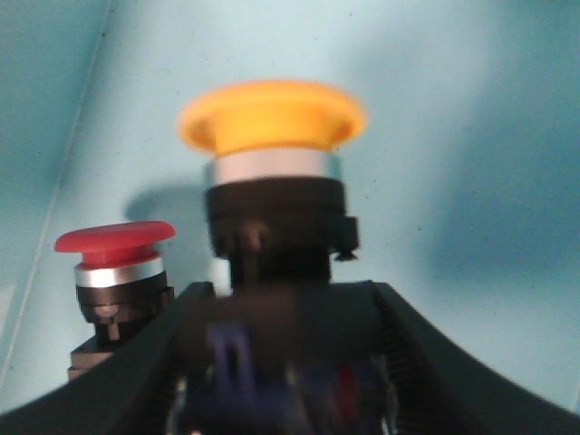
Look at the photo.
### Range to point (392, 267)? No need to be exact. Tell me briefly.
The depth of point (392, 267) is 0.19 meters.

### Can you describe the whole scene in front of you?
Two button-like parts with dark bodies and silvery collars are seen against a light blue surface. The nearer, blurrier one has a yellow-orange cap, and the one to its left has a red cap. Dark, out-of-focus shapes that look like my gripper fill the bottom of the view.

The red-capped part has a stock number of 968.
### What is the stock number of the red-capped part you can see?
968

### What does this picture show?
It shows a yellow-orange-capped part and a red-capped part, both with dark bodies, against a light blue surface.

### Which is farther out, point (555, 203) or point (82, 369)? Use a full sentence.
Comparing point (82, 369) and point (555, 203), the more distant object is point (555, 203).

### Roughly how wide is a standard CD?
About 12 cm

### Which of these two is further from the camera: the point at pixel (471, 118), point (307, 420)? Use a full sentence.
In terms of distance to the camera, between the point at pixel (471, 118) and point (307, 420) the larger belongs to the point at pixel (471, 118).

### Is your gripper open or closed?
It looks closed around a part.

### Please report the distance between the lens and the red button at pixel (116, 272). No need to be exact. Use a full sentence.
The distance from the camera to the red button at pixel (116, 272) is 0.15 meters.

